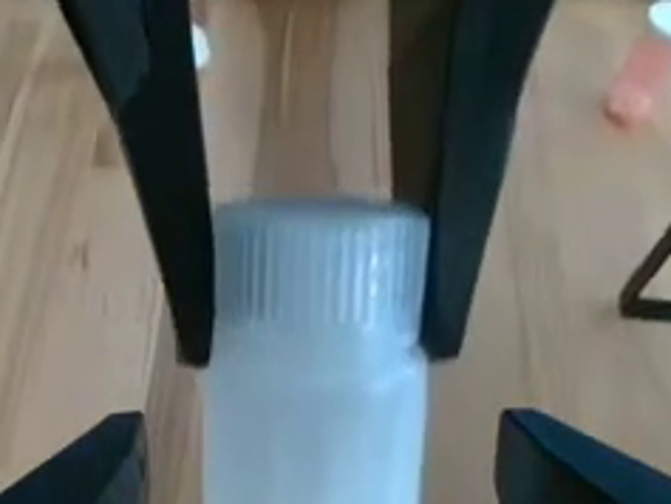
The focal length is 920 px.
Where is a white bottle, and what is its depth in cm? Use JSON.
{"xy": [318, 372], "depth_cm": 12.1}
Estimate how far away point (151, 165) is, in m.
0.114
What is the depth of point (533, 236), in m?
0.422
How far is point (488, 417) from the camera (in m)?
0.368
